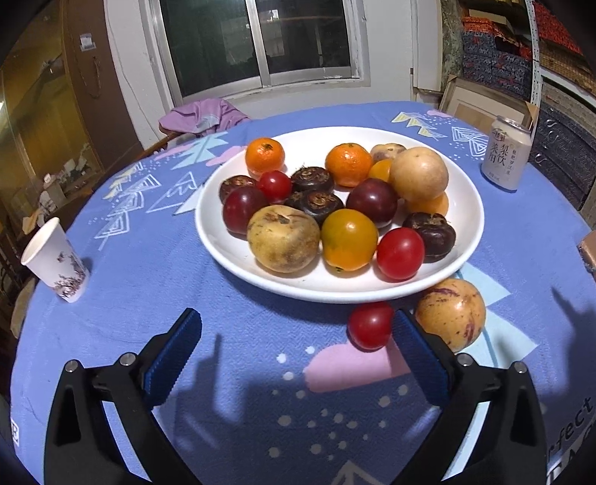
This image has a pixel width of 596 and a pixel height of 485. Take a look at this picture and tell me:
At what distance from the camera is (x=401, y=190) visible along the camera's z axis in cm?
15.1

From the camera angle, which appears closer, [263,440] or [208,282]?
[263,440]

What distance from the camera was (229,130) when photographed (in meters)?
0.422

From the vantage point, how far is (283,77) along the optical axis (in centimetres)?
108.6

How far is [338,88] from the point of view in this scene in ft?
3.523

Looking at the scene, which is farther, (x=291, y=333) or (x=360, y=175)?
(x=360, y=175)

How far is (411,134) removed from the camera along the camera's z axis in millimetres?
332

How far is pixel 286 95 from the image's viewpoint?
3.566 feet

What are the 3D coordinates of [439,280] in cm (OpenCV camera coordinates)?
(7.6, 2.0, 10.6)

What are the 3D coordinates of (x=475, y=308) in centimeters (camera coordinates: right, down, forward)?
(9.4, 3.4, 9.2)

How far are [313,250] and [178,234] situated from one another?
0.158m

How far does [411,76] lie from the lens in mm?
1010

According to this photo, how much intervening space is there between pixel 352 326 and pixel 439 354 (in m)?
0.056

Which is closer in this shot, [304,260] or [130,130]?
[304,260]

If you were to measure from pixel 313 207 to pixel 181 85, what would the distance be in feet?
4.704

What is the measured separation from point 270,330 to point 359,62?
1.480 metres

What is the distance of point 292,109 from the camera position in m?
1.137

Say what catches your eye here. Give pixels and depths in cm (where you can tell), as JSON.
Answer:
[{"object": "white plate", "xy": [464, 209], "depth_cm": 16.1}, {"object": "drink can", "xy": [506, 154]}, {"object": "tan speckled fruit", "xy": [451, 314], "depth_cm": 9.5}, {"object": "purple garment", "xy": [204, 116], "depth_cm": 83.2}, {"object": "paper cup", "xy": [57, 258]}, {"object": "red tomato", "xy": [370, 325], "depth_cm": 11.1}]
